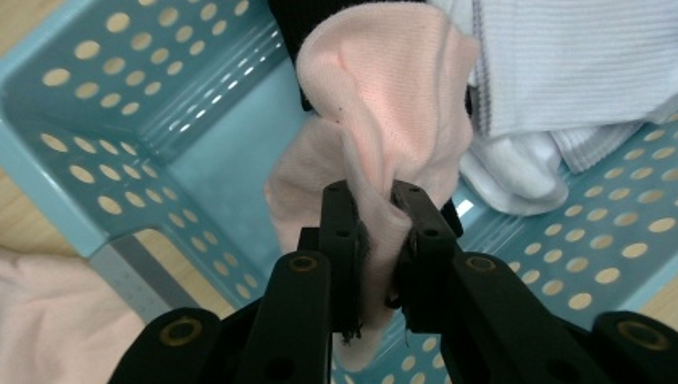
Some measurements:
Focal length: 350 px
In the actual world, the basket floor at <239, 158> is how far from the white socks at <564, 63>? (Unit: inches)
7.0 inches.
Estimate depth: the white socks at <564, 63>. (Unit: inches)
6.9 inches.
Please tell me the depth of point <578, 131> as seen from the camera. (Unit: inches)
7.6 inches.
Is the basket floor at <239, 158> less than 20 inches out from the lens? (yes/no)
Yes.
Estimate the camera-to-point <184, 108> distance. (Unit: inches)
7.6 inches.
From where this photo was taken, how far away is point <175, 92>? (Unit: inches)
7.5 inches.
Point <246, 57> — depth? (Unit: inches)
7.6 inches.
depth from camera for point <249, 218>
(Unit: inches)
7.9 inches.
